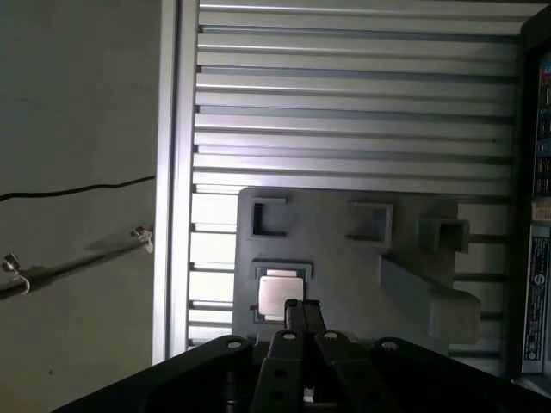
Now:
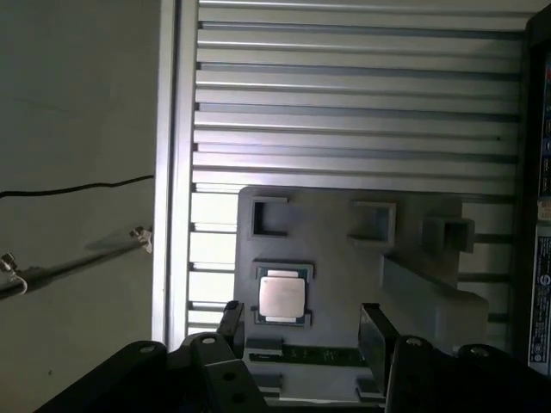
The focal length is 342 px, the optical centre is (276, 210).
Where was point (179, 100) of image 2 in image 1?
[180, 103]
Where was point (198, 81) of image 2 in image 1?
[198, 84]
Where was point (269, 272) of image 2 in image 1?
[269, 271]
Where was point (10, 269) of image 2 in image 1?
[13, 269]
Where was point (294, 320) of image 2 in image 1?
hidden
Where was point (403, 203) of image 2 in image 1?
[400, 204]
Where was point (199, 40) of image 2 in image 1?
[199, 44]
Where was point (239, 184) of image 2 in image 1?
[239, 185]
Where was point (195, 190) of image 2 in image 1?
[196, 191]
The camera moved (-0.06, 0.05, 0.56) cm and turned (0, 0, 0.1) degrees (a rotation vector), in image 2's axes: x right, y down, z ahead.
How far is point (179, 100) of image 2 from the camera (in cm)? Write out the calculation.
In image 1: (180, 103)
Lens distortion: small
With the camera's turn undone = (180, 103) rotated by (0, 0, -0.1) degrees = (180, 103)
Parallax in y = 103 - 100 = 3 px, too small to triangulate
Estimated depth ≈ 34.0 cm
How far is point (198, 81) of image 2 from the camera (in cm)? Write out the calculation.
In image 1: (198, 84)
Lens distortion: small
With the camera's turn undone = (198, 84) rotated by (0, 0, -0.1) degrees = (198, 84)
Parallax in y = 84 - 81 = 3 px, too small to triangulate
Estimated depth ≈ 33.5 cm
